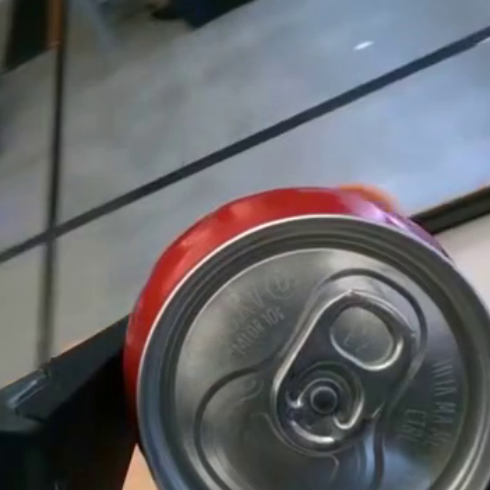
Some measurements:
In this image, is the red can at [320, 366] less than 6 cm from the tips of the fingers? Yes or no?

yes

